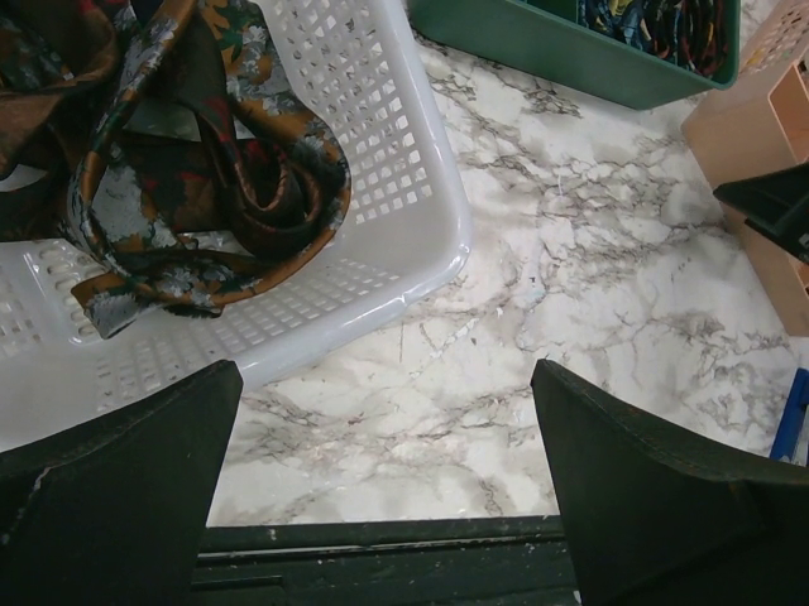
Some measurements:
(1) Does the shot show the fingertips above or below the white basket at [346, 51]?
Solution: below
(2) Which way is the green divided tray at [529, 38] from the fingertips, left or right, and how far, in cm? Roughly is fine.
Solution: right: 10 cm
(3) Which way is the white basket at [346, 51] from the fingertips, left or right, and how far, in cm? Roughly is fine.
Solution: left: 3 cm
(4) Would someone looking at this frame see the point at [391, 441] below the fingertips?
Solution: yes
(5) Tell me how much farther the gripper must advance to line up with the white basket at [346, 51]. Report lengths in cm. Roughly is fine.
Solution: 22 cm
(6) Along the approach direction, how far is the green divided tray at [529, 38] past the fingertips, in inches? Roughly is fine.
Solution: 13 in
